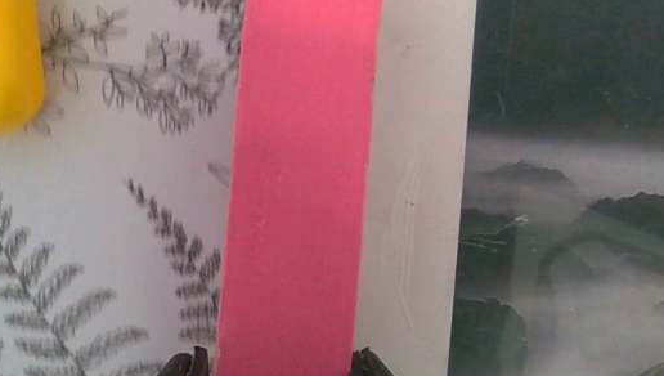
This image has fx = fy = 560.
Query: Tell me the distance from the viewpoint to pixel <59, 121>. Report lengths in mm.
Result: 101 mm.
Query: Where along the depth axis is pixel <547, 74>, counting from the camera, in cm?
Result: 11.0 cm.
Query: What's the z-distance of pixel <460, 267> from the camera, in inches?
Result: 4.3 in.
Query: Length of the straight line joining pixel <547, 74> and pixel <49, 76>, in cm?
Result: 9.5 cm.
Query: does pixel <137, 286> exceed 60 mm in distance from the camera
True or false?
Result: True.
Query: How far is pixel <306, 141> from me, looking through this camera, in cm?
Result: 8.3 cm.
